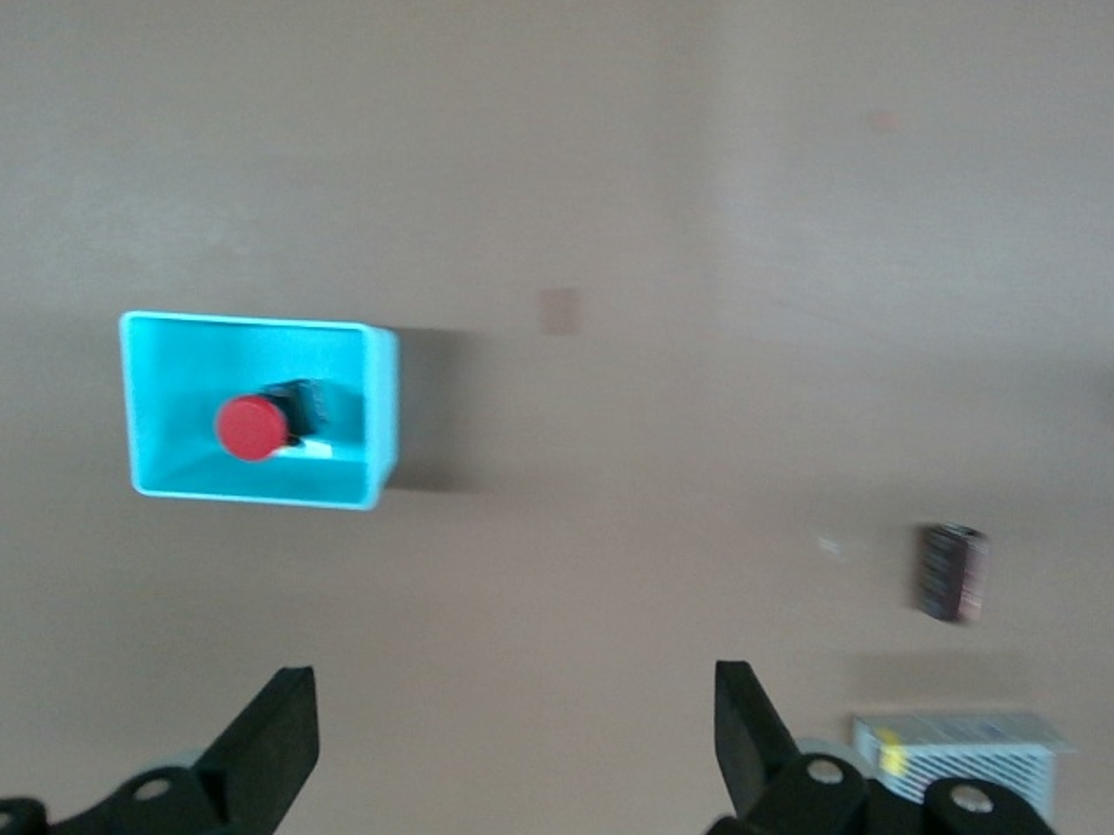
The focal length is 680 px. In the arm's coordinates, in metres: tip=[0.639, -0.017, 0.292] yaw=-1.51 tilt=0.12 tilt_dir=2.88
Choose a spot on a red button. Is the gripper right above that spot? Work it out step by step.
Red button: at (253, 430)
Going straight down, the gripper lands at: (564, 428)
Gap right in the image ≈ -0.173 m
Gap up in the image ≈ 0.017 m
Image right, in the arm's axes = (cos(yaw), sin(yaw)) = (cos(-1.51), sin(-1.51)) = (0.061, -0.998)
Image up, in the arm's axes = (-sin(yaw), cos(yaw)) = (0.998, 0.061)
Move = gap right × image right + gap up × image up = -0.173 × (0.061, -0.998) + 0.017 × (0.998, 0.061) = (0.006, 0.174) m
Target = tip + move = (0.639, -0.017) + (0.006, 0.174) = (0.645, 0.157) m
Length of the move = √(0.006² + 0.174²) = 0.174 m
Lined up (within 0.02 m)? 0.174 ≥ 0.02, so no
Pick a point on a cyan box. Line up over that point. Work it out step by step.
Cyan box: at (187, 360)
Going straight down, the gripper lands at: (564, 428)
Gap right in the image ≈ -0.241 m
Gap up in the image ≈ 0.052 m
Image right, in the arm's axes = (cos(yaw), sin(yaw)) = (cos(-1.51), sin(-1.51)) = (0.061, -0.998)
Image up, in the arm's axes = (-sin(yaw), cos(yaw)) = (0.998, 0.061)
Move = gap right × image right + gap up × image up = -0.241 × (0.061, -0.998) + 0.052 × (0.998, 0.061) = (0.037, 0.244) m
Target = tip + move = (0.639, -0.017) + (0.037, 0.244) = (0.676, 0.227) m
Length of the move = √(0.037² + 0.244²) = 0.247 m
Lined up before moving (within 0.02 m)? 0.247 ≥ 0.02, so no
